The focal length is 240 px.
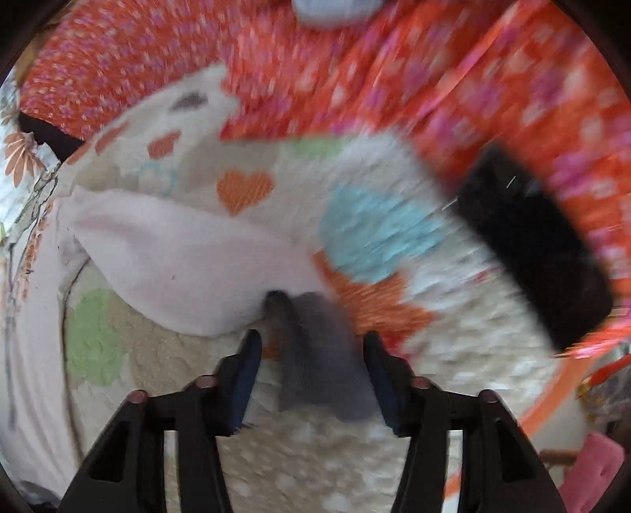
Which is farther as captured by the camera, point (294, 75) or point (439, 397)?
point (294, 75)

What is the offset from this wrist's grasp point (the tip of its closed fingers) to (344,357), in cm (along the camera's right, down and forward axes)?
(1.8, 1.3, 0.4)

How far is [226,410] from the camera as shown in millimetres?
66

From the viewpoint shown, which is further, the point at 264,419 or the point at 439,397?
the point at 264,419

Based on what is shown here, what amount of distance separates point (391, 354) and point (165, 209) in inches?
8.55

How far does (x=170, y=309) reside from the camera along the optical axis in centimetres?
15.9

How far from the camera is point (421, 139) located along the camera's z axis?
181 mm

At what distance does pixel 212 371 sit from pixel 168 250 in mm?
101

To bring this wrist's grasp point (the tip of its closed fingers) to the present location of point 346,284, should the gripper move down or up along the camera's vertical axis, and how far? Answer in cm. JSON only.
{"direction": "up", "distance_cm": 2.8}

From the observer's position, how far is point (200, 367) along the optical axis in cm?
14.8

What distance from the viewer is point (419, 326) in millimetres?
140

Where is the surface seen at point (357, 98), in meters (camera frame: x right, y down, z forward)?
(0.048, -0.182, 0.205)

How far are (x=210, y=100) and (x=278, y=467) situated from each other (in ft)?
1.495

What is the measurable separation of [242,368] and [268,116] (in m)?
0.266

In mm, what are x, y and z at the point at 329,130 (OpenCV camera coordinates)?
(19, -149, 225)

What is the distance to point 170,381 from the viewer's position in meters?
0.145

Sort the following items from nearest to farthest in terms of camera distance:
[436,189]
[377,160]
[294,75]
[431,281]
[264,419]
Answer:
[264,419], [431,281], [436,189], [377,160], [294,75]

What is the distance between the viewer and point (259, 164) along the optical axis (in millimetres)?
224

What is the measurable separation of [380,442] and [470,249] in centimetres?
14.9

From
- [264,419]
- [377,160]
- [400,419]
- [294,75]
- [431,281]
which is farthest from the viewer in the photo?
[294,75]

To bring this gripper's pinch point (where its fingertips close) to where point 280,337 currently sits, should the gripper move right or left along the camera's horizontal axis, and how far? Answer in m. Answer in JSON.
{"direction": "left", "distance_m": 0.020}

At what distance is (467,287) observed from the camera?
0.144 m

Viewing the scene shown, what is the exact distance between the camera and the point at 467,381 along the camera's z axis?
12.0 cm

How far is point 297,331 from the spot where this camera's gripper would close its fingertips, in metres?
0.015

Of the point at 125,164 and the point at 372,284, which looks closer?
the point at 372,284

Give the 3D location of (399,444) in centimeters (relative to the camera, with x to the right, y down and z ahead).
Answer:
(5.3, 10.5, 11.3)

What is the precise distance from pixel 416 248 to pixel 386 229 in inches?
1.07
